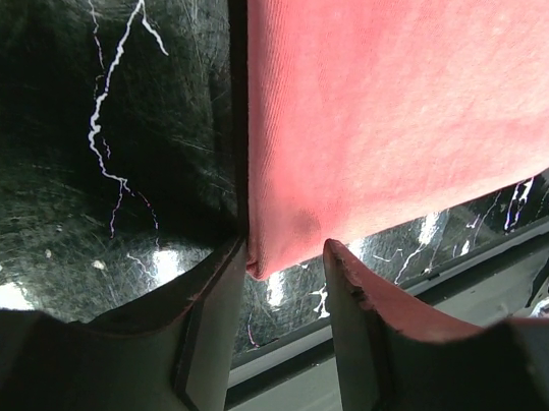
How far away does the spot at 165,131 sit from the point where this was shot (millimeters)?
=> 113 millimeters.
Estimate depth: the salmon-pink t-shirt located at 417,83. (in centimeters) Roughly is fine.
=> 13 centimeters.
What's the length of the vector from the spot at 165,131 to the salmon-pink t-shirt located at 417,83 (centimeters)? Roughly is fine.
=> 9 centimeters.
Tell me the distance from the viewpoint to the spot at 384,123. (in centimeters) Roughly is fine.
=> 14 centimeters.
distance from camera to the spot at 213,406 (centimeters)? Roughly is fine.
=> 11 centimeters.
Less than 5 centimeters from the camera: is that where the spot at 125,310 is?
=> No.
